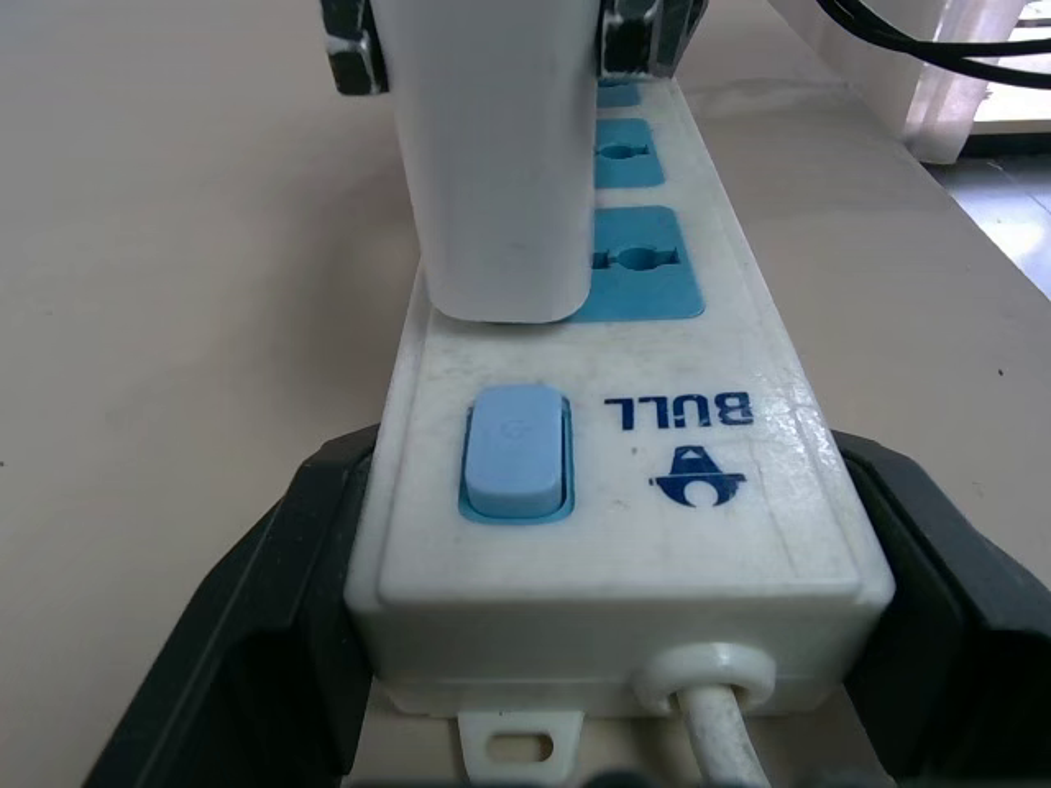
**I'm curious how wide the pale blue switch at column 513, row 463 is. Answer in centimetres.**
1.1 cm

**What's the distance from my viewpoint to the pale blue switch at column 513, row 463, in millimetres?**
72 mm

